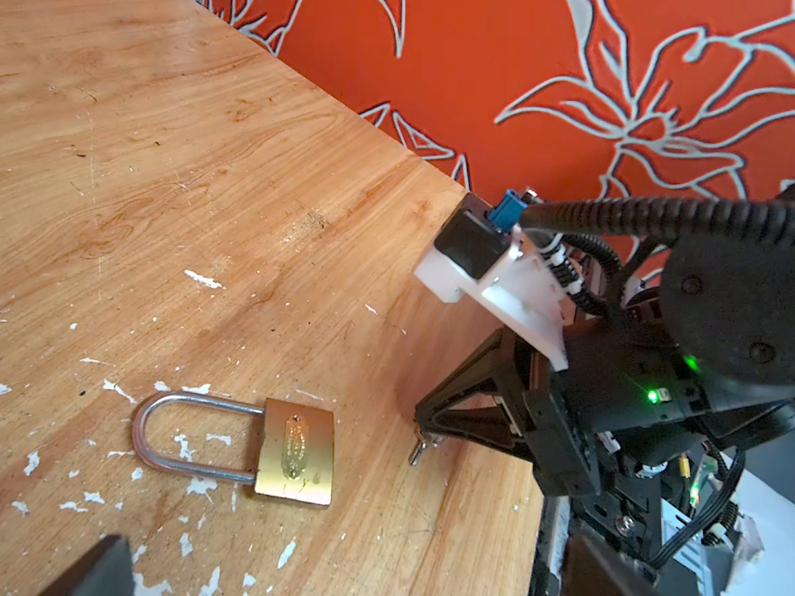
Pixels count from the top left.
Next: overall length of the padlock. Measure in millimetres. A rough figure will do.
118 millimeters

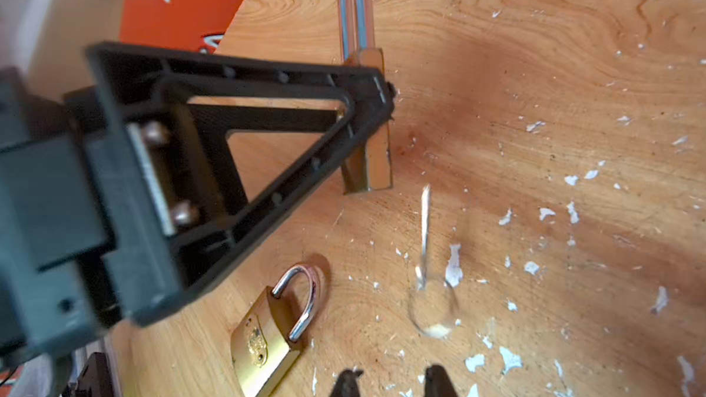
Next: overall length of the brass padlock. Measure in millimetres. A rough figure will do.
76 millimeters

